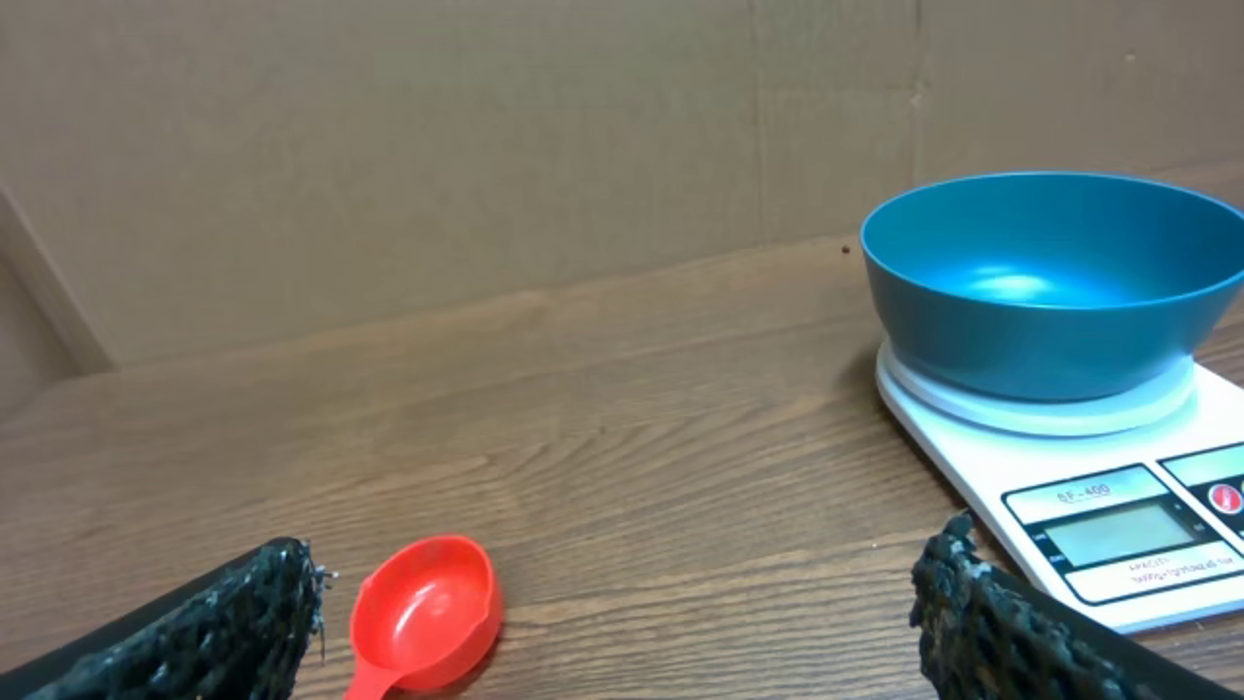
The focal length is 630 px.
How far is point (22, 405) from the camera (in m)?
0.550
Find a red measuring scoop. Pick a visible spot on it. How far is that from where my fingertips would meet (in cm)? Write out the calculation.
Where the fingertips would meet: pixel (618, 574), depth ≈ 9.5 cm
Red measuring scoop: pixel (424, 621), depth ≈ 28.3 cm
Ahead = object depth − fingertip depth = 28.3 − 9.5 = 18.8 cm
Right of the fingertips ≈ -8.9 cm
Down from the fingertips ≈ 8.8 cm
Total distance = √(ahead² + right² + down²) = √(18.8² + (-8.9)² + 8.8²) = 22.6 cm
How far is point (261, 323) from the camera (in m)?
0.600
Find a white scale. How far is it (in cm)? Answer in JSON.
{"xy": [1099, 483], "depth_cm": 27.5}
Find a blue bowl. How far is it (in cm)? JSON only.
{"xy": [1056, 279], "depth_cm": 37.3}
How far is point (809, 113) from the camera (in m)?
0.559
